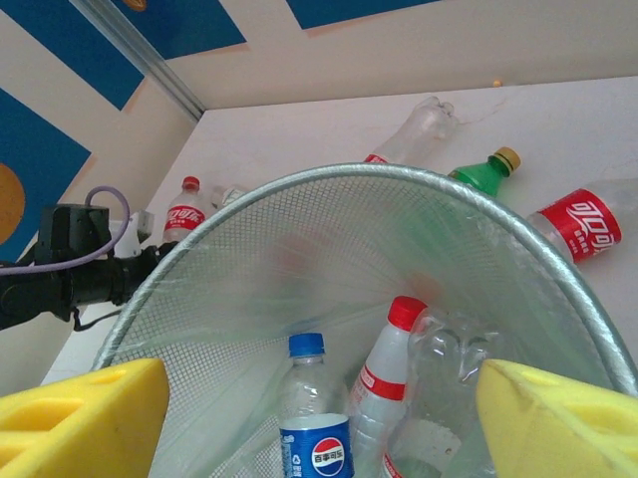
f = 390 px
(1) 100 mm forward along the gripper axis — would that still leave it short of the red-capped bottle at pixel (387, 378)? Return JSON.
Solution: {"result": true}
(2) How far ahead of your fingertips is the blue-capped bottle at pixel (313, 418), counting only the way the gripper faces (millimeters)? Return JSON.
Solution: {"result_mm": 139}
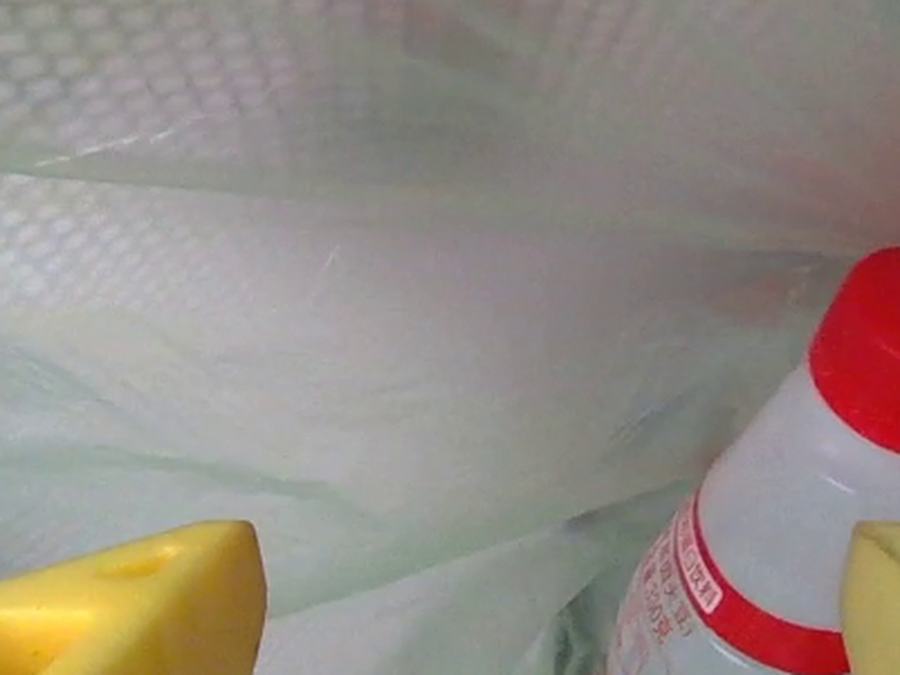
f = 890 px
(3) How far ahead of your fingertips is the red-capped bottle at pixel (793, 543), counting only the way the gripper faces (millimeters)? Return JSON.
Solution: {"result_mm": 47}
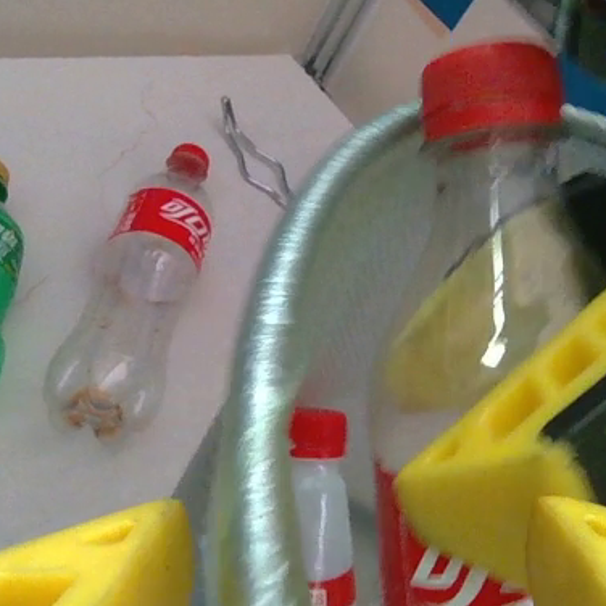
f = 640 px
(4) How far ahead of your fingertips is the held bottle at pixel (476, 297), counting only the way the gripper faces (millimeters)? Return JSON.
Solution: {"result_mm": 43}
